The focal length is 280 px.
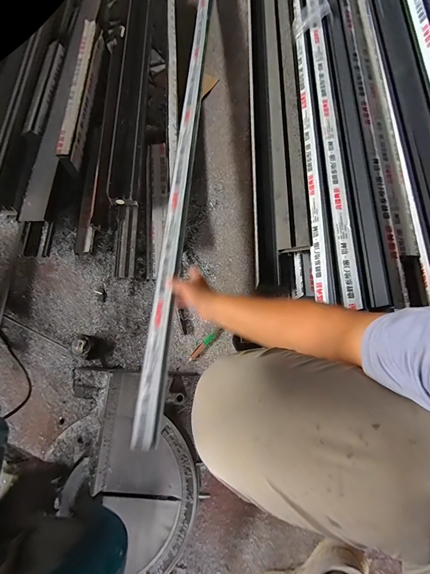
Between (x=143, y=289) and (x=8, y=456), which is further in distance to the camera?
(x=143, y=289)

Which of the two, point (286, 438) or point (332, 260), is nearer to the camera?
point (286, 438)

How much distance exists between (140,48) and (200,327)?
972 millimetres

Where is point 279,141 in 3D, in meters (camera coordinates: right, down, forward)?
(0.186, -0.417, 0.813)

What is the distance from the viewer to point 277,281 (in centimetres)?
72.6

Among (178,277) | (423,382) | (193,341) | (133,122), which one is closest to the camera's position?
(423,382)

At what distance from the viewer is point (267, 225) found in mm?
762

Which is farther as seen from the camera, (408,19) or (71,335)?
(408,19)

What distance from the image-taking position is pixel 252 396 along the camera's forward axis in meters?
0.247

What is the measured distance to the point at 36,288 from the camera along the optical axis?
2.571ft

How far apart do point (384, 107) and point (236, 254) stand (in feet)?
1.962

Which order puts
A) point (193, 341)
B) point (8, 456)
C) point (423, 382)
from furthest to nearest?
1. point (193, 341)
2. point (8, 456)
3. point (423, 382)

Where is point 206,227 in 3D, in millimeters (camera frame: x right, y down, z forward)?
(-24, -176, 828)

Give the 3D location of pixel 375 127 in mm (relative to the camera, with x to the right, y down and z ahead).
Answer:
(443, -440, 780)

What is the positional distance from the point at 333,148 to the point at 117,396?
79.1 cm

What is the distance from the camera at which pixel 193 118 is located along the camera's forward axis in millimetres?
791

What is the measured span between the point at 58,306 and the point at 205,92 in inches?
34.34

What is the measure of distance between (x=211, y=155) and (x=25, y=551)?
37.54 inches

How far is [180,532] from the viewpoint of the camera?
54.8 cm

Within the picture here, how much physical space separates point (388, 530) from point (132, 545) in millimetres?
509

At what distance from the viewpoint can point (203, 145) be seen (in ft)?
3.000

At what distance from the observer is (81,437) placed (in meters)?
0.599

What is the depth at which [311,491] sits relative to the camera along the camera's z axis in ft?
0.783
